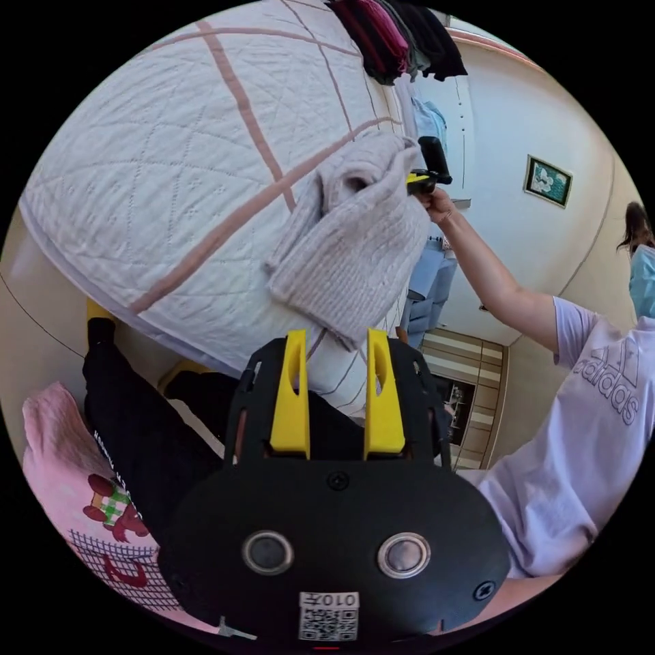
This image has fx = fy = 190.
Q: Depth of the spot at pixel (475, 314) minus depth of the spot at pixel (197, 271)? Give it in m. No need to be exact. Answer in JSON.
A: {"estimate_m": 2.64}
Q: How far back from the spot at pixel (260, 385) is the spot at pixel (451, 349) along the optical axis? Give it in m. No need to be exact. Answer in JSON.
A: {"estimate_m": 3.25}
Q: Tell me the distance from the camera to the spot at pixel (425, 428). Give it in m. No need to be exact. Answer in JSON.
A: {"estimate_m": 0.06}
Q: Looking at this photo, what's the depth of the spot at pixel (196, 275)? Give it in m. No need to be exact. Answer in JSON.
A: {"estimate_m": 0.10}
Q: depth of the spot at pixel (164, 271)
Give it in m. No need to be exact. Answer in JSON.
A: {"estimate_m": 0.08}
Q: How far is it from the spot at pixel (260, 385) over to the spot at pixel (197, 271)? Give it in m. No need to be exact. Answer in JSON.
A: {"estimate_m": 0.08}
